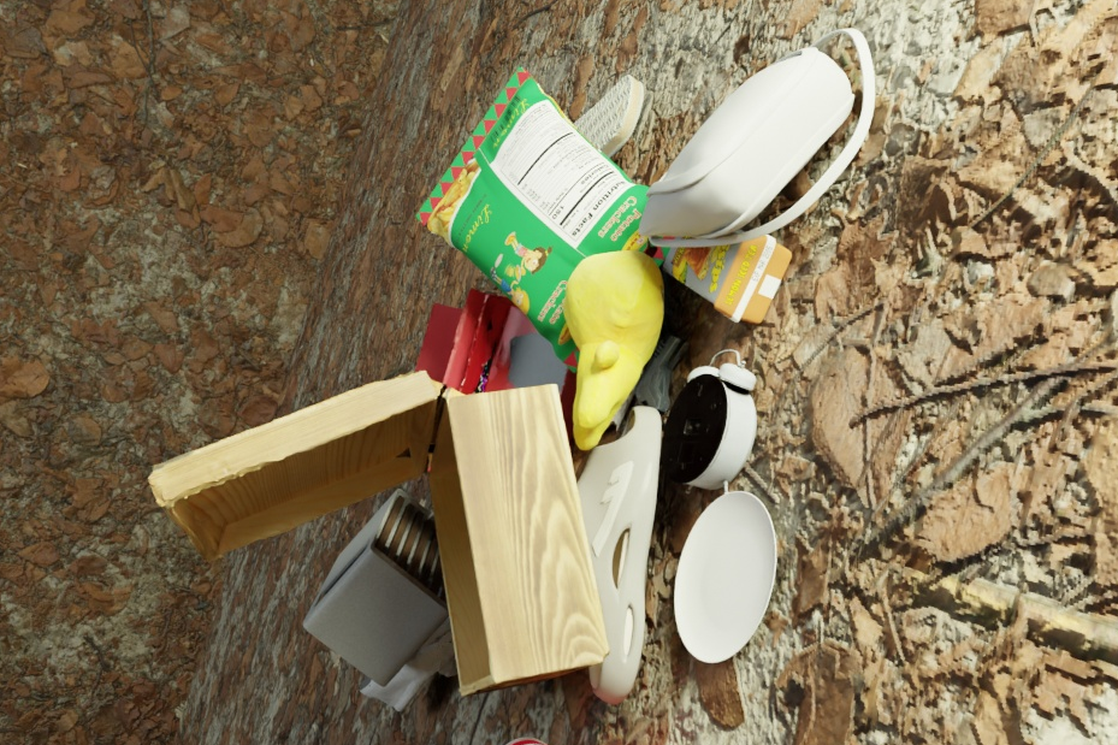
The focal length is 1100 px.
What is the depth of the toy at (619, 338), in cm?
101.3
